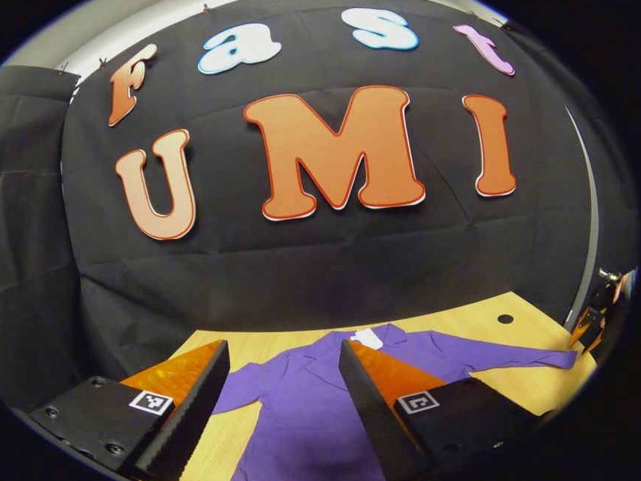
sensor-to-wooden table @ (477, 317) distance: 58 cm.
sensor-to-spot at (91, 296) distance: 56 cm.
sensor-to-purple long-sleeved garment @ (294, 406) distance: 37 cm.
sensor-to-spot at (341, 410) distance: 35 cm.
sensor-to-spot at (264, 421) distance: 33 cm.
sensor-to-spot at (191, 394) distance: 7 cm.
